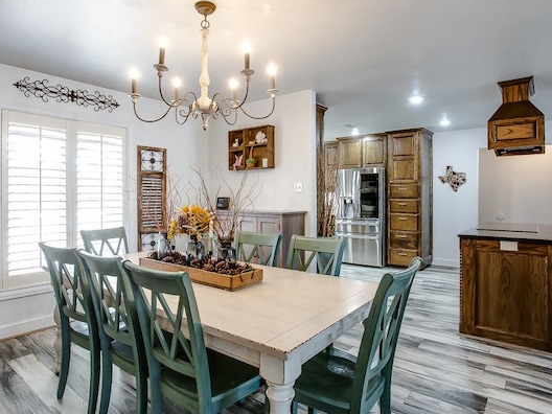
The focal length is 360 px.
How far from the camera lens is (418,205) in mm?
5925

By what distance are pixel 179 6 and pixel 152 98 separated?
225 cm

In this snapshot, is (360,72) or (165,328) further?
(360,72)

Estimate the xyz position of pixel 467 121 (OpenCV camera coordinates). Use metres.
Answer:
(2.91, -1.29, 5.55)

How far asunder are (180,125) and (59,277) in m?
2.79

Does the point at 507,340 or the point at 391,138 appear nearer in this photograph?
the point at 507,340

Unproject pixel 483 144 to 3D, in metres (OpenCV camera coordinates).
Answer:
(3.42, -1.02, 6.02)

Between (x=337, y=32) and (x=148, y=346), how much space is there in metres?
2.29

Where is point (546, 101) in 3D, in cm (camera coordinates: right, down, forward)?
(326, -127, 444)

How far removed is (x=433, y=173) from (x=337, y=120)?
7.40 feet

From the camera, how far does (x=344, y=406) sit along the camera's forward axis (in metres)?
1.39

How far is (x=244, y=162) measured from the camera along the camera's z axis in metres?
4.41

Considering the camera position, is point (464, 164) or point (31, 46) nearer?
point (31, 46)

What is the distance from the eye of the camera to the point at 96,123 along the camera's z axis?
3702mm

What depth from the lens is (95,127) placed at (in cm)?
369

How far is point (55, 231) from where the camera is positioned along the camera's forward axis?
338 centimetres

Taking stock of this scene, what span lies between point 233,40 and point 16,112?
210cm

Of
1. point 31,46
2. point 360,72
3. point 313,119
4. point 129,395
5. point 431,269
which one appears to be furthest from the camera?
point 431,269

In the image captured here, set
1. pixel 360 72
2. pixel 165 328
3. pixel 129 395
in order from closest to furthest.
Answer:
pixel 165 328 → pixel 129 395 → pixel 360 72

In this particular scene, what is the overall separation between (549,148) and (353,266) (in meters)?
3.59

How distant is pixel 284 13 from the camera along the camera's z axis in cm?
224

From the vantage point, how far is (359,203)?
6.30 metres

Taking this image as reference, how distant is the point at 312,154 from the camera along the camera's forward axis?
3937 mm
